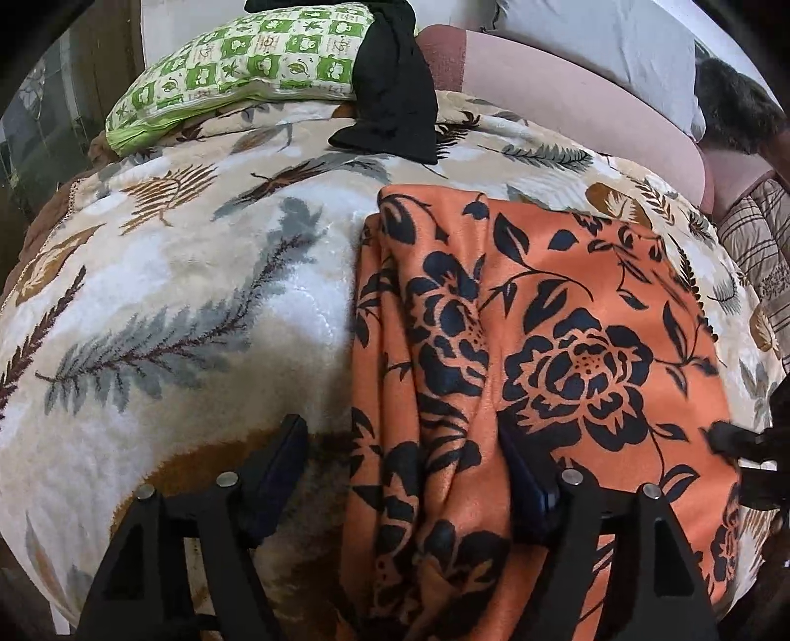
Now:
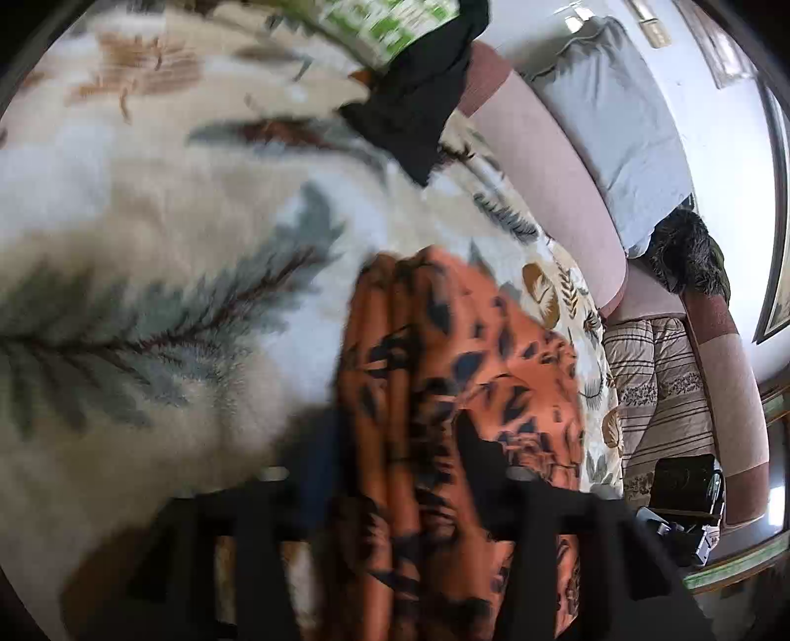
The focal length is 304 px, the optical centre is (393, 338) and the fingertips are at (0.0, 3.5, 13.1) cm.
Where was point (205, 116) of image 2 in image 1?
[223, 198]
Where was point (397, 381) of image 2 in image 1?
[385, 302]
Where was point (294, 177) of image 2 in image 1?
[277, 200]
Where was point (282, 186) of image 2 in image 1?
[269, 209]
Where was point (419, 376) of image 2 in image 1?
[402, 288]
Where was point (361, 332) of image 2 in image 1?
[358, 279]
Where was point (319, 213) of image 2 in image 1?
[298, 212]
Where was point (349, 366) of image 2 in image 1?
[355, 308]
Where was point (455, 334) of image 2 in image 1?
[417, 240]
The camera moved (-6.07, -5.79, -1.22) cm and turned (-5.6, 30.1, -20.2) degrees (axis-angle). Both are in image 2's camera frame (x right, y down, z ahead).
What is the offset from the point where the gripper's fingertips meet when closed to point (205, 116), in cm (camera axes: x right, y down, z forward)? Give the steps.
Same point in image 1: (223, 198)
Lens distortion: too large to triangulate
Estimated depth ≈ 12.2 cm
Right of the camera ≈ -11.7 cm
Down from the camera ≈ -13.8 cm
Offset = (right, down, depth) − fingertips = (-11.7, -13.8, 12.2) − (0.0, 3.5, 13.1) = (-11.7, -17.3, -0.9) cm
If I closed now, would that point be between the fingertips? no
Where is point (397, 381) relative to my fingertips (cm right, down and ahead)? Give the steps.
Same point in image 1: (385, 302)
Lens distortion: small
Corrected for the turn = (385, 302) rotated by (5.6, -30.1, 20.2) degrees = (231, 231)
Shift in x = 231 − 397 = -166 px
Pixels from centre = 231 − 393 = -162 px
Depth = (focal length × move right − pixels from centre × move ahead) / shift = (304 × (-6.07) − (-162) × (-1.22)) / (-166) = (-1845.28 − 197.64) / (-166) = -2042.92 / (-166) = 12.3 cm
Right of the camera = (x − centre x) × depth / focal length = (397 − 393) × 12.3 / 304 = 0.2 cm
Down from the camera = (y − centre y) × depth / focal length = (381 − 338) × 12.3 / 304 = 1.7 cm
Offset = (right, down, depth) − fingertips = (0.2, 1.7, 12.3) − (0.0, 3.5, 13.1) = (0.2, -1.8, -0.8) cm
If I closed now, would that point be between the fingertips? no
